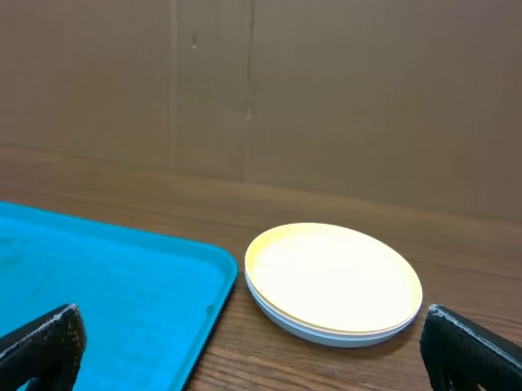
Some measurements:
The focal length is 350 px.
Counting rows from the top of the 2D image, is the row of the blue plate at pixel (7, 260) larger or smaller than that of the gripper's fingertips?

smaller

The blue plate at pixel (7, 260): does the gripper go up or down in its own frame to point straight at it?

down

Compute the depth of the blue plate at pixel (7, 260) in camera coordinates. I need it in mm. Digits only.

403

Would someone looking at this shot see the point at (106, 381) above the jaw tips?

no

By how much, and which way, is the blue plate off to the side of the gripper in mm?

left: 283

